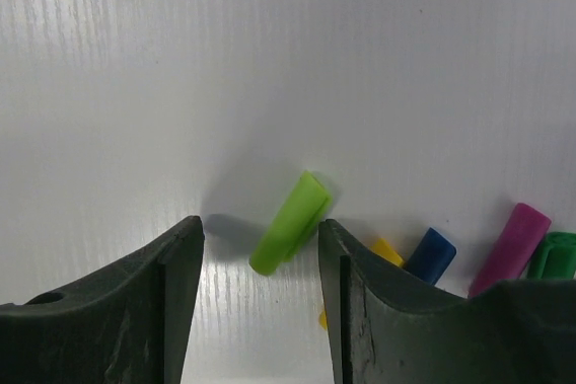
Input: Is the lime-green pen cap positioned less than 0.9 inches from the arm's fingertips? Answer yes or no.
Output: Yes
